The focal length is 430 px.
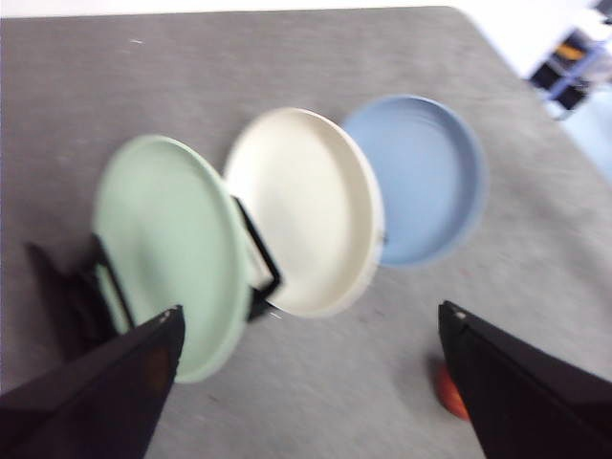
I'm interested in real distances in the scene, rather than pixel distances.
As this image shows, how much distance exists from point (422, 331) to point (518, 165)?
404mm

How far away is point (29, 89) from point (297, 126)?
1.130 ft

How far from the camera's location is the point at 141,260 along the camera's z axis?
1.354 feet

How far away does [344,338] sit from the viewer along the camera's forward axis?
1.639 ft

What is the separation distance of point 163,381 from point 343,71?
70.9cm

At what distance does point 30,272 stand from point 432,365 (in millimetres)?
448

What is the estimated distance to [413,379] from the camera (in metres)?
0.505

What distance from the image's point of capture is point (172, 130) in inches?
22.25

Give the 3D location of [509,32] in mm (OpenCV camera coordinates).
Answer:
(534, -537, 1188)

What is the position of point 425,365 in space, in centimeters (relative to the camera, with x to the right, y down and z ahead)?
(13.3, 16.2, 51.9)

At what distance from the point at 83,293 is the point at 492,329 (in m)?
0.399

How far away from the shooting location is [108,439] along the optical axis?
0.092m

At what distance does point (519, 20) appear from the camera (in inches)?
45.61

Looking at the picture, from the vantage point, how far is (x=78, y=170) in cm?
49.5

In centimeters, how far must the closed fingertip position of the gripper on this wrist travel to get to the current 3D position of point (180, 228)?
27.9

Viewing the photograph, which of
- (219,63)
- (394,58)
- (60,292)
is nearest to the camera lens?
(60,292)

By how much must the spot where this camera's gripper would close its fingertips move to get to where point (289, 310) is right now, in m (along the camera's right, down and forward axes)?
(-0.024, 0.056, 0.312)

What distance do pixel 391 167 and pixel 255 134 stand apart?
17.4 centimetres

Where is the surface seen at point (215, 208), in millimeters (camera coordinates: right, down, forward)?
(-79, -17, 352)

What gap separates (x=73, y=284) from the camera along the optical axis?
412 millimetres

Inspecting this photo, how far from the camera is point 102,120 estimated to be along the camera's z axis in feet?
1.760

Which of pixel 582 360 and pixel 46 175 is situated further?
pixel 582 360

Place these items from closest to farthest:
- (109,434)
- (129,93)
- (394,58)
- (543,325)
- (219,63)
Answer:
(109,434), (129,93), (543,325), (219,63), (394,58)

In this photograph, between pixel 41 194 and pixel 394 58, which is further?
pixel 394 58

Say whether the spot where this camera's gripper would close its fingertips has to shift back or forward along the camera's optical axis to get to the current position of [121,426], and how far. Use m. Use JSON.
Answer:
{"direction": "back", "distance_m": 0.036}

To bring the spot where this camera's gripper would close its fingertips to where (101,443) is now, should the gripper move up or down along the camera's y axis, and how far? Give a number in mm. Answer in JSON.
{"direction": "down", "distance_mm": 17}

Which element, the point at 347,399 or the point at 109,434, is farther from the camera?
the point at 347,399
